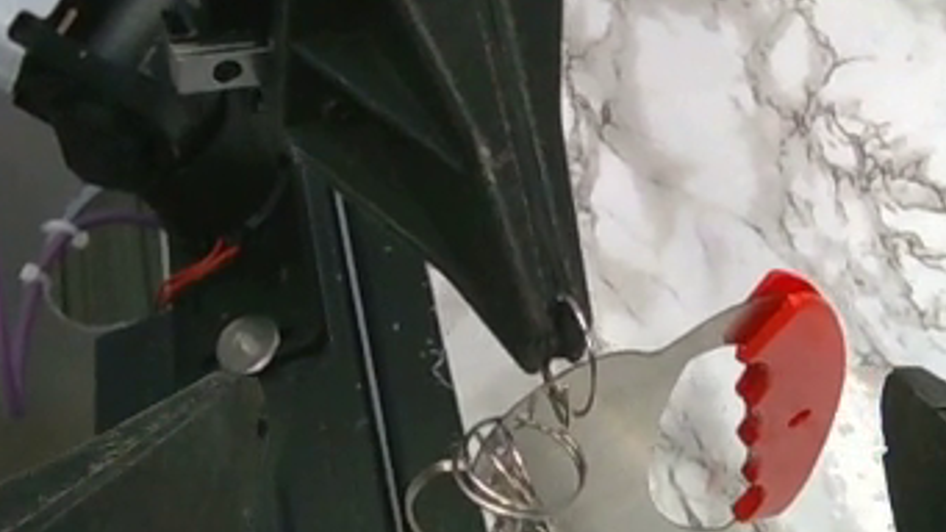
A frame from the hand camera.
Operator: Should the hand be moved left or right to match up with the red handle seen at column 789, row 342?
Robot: right
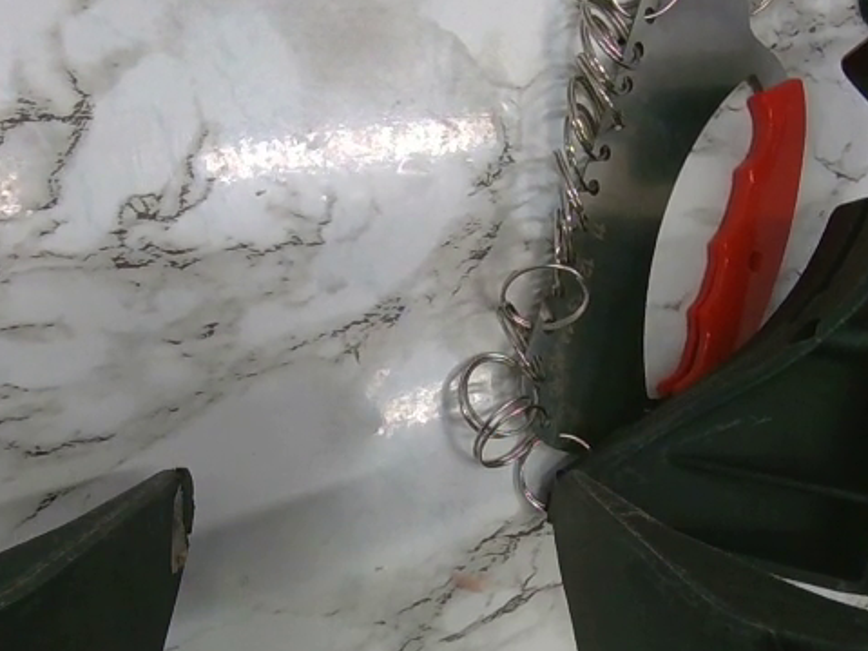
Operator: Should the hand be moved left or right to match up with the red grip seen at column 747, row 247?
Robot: right
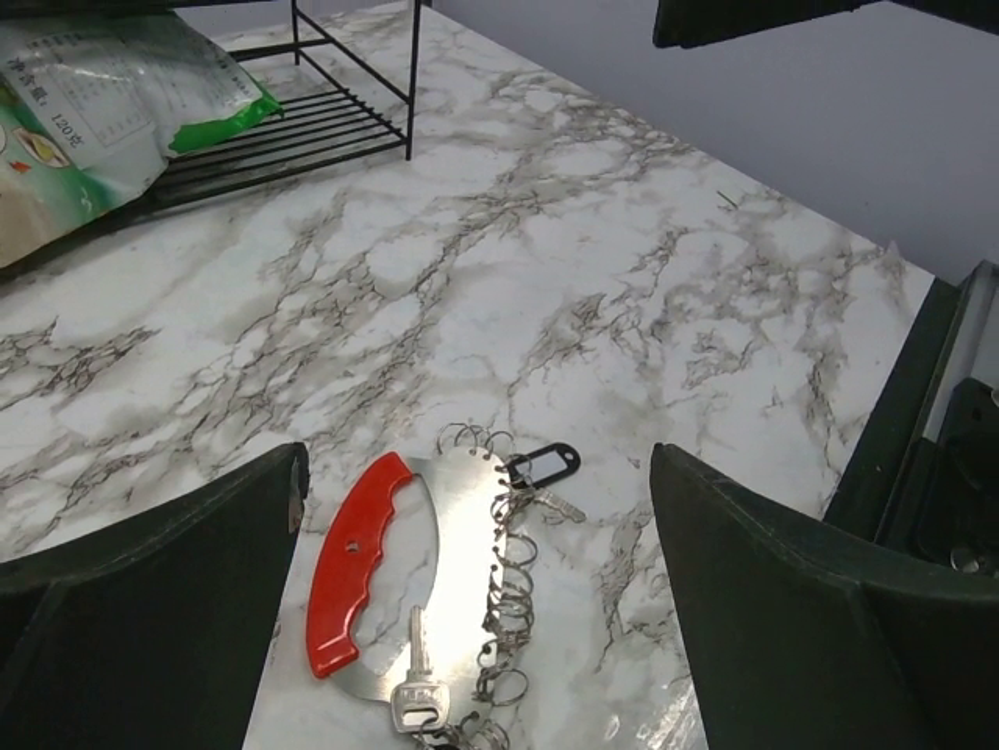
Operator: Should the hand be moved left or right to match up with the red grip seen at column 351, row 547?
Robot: left
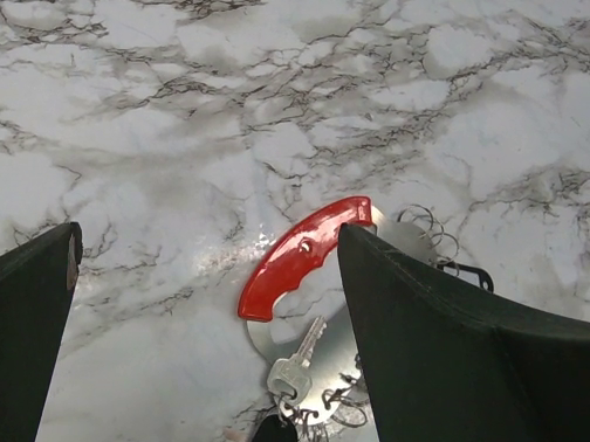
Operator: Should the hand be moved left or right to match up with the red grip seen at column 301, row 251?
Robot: right
